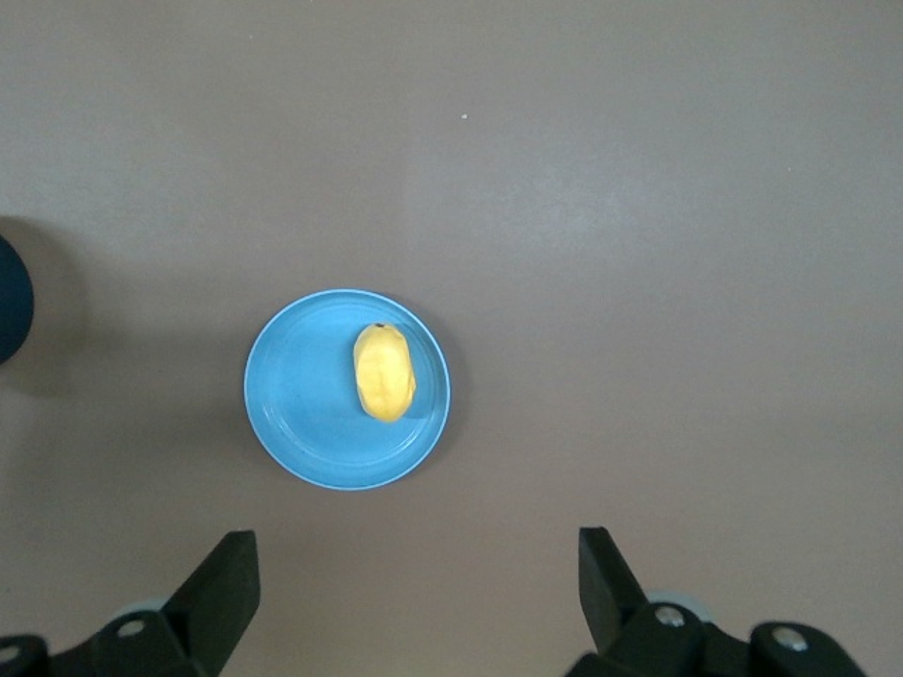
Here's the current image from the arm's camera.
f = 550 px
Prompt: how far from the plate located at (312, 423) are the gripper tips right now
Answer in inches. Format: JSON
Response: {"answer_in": 16.0}

